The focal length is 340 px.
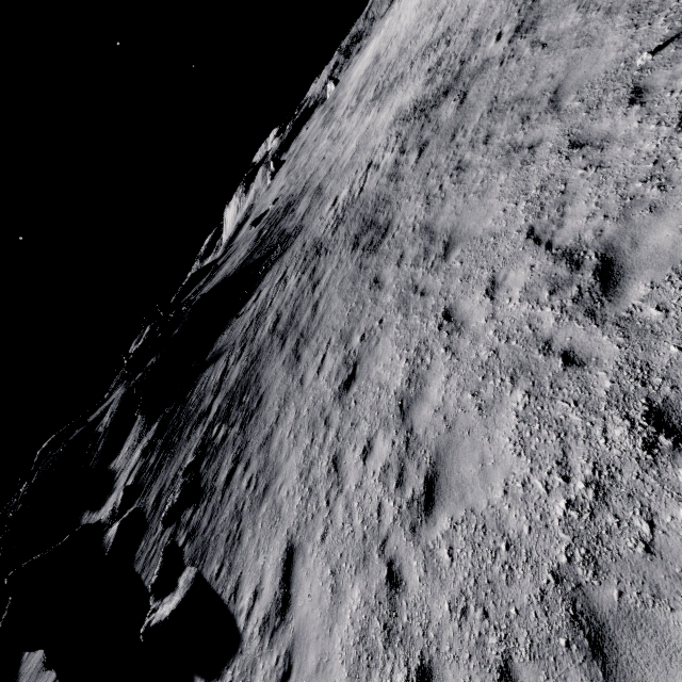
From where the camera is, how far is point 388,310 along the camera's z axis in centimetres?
934

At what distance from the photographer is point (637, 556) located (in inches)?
128

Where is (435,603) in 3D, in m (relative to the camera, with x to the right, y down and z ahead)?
(1.25, 3.47, 4.50)

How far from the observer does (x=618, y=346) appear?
4309 millimetres

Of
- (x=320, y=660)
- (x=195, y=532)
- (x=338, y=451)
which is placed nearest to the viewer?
(x=320, y=660)

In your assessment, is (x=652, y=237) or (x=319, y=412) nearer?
(x=652, y=237)

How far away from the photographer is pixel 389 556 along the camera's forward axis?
5426mm

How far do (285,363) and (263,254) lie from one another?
19.9 metres

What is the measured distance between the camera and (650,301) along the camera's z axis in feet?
14.0

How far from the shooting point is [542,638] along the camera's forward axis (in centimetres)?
349

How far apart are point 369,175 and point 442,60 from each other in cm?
692

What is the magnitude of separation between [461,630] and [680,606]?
2231mm

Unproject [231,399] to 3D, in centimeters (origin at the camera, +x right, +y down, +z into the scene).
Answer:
(-510, 271, 1592)

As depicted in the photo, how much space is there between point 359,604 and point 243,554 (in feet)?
15.2

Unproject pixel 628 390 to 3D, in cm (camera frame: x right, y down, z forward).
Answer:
(336, 58, 399)

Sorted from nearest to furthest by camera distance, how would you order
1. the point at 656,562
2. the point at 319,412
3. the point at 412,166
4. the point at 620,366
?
the point at 656,562
the point at 620,366
the point at 319,412
the point at 412,166

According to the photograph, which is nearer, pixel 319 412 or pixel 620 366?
pixel 620 366

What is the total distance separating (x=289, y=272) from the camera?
2023 cm

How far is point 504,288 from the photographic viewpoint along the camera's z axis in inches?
250

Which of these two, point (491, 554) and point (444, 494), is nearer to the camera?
point (491, 554)

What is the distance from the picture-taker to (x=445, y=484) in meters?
5.27

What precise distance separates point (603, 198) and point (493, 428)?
4.20 meters

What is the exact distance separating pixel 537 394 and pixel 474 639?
10.2 ft
